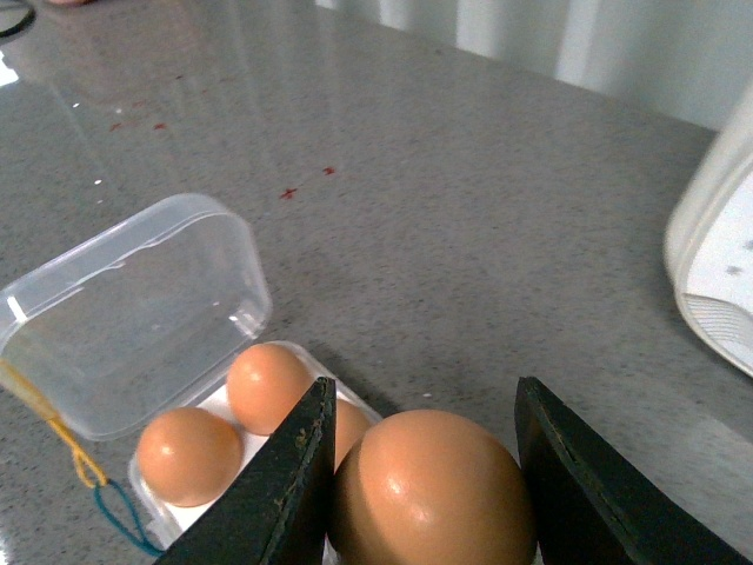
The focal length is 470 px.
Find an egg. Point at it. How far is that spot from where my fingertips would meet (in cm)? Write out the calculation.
Where the fingertips would meet: at (414, 393), depth ≈ 10.0 cm
Egg: at (430, 491), depth ≈ 7.5 cm
Ahead = object depth − fingertip depth = 7.5 − 10.0 = -2.5 cm
Right of the fingertips ≈ 0.1 cm
Down from the fingertips ≈ 1.0 cm
Distance = √(ahead² + right² + down²) = √((-2.5)² + 0.1² + 1.0²) = 2.7 cm
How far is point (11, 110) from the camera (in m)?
0.590
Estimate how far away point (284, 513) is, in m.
0.063
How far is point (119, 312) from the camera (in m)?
0.198
